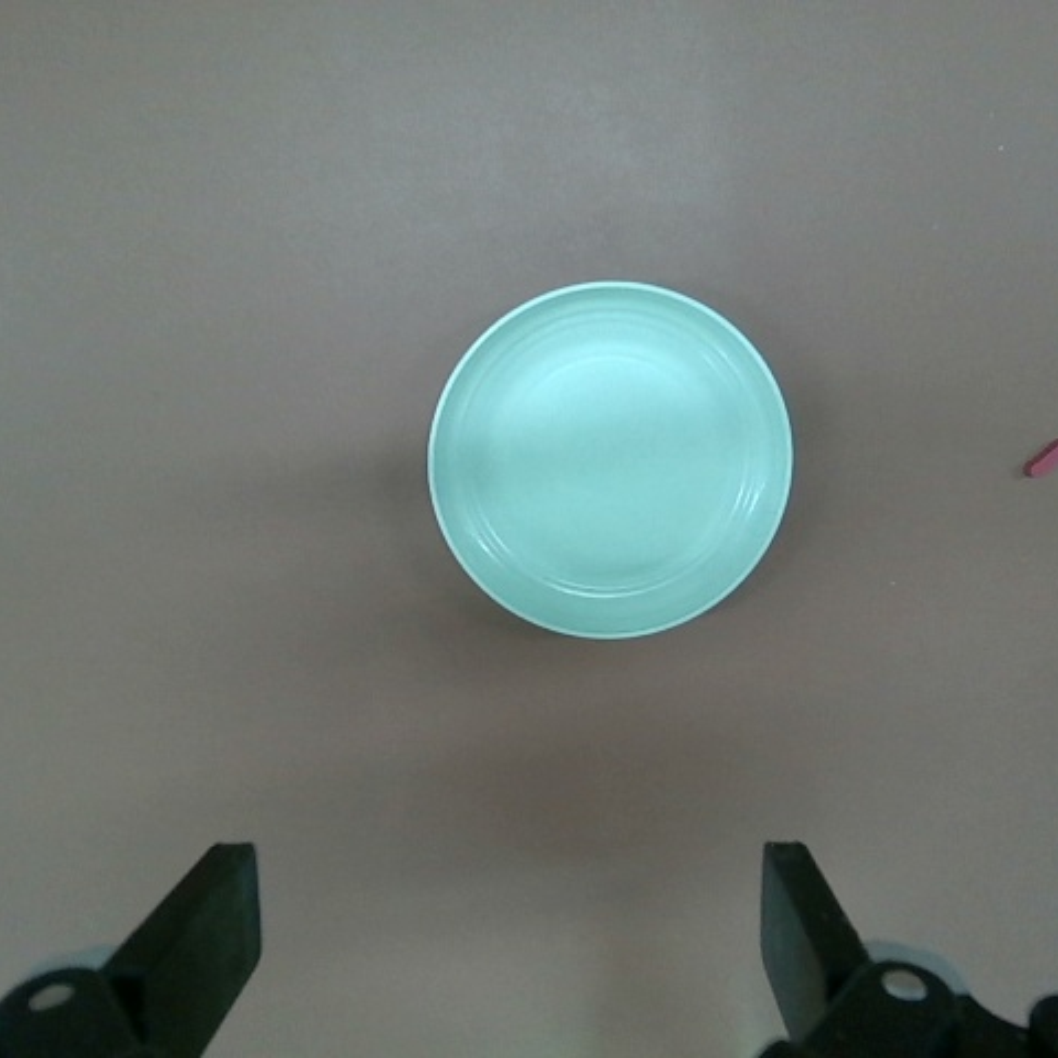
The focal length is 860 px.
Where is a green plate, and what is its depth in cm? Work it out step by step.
Position in the image: (611, 450)
Endpoints: (482, 587), (737, 332)
Span in the image = √((737 − 482)² + (587 − 332)²) = 361 px
Actual span ≈ 19.6 cm
Depth = focal length × actual span / span in the image = 860 × 19.6 / 361 = 46.7 cm
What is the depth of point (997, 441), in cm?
49.2
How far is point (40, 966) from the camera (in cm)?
57.1
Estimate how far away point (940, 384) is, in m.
0.481
